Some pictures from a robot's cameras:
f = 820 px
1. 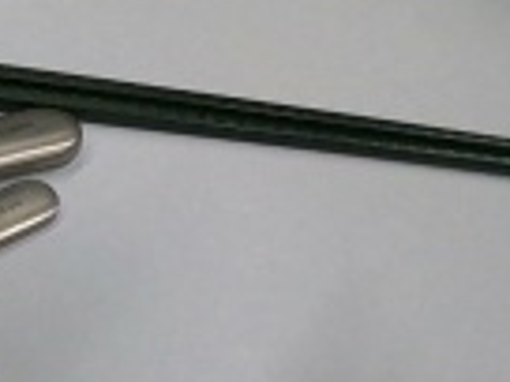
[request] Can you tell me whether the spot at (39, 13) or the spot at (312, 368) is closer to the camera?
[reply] the spot at (312, 368)
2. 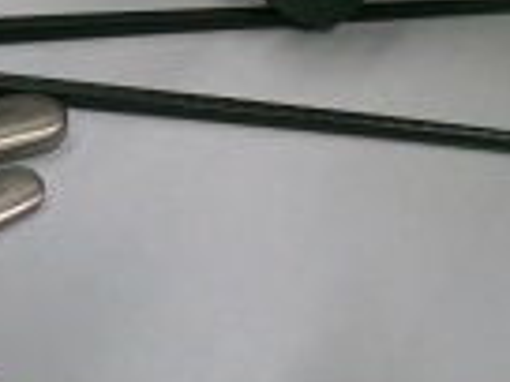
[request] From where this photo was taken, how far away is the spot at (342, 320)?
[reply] 17.5 centimetres
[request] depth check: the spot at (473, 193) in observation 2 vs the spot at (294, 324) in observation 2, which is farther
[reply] the spot at (473, 193) in observation 2
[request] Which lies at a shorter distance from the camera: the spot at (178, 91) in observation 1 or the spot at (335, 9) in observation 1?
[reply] the spot at (178, 91) in observation 1
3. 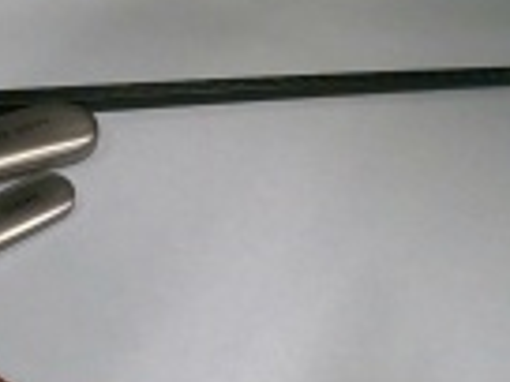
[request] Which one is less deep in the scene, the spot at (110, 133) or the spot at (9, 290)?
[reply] the spot at (9, 290)
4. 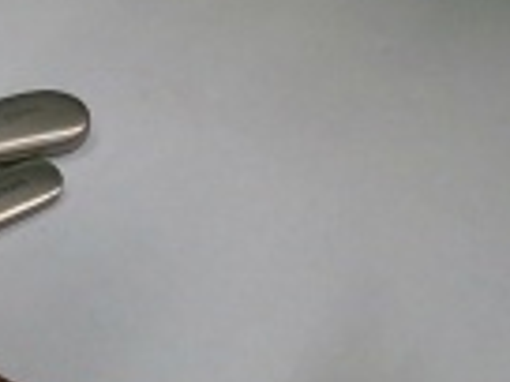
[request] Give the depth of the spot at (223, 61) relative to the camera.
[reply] 22.3 centimetres
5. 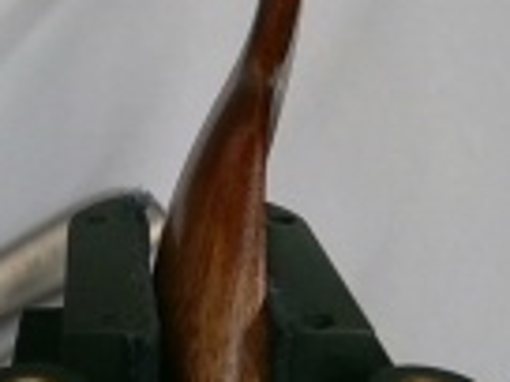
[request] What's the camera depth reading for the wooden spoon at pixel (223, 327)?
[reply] 8.3 centimetres
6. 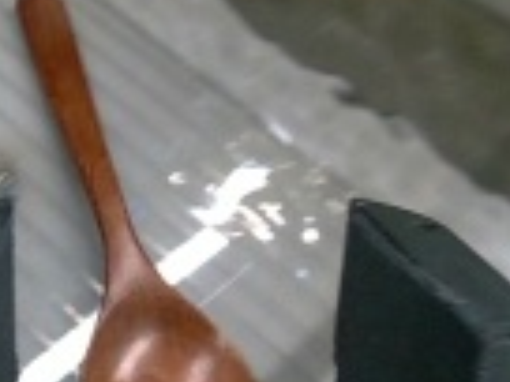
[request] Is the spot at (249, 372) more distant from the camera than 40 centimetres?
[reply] no
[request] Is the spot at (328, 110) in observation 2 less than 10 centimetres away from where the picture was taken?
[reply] no
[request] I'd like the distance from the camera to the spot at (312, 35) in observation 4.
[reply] 24.0 centimetres
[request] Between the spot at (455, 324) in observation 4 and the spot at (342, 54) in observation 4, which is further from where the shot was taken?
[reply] the spot at (342, 54) in observation 4
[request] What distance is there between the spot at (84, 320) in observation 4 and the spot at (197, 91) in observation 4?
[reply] 7.7 centimetres
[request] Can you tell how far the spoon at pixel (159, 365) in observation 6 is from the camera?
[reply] 19.0 centimetres
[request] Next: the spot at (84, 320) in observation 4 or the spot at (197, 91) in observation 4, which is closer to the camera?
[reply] the spot at (84, 320) in observation 4
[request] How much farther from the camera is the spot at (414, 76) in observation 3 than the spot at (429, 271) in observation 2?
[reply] 4.2 centimetres
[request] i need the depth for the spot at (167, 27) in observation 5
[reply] 23.2 centimetres
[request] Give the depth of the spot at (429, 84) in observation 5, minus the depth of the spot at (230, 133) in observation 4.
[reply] 3.3 centimetres
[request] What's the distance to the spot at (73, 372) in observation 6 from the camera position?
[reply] 20.2 centimetres
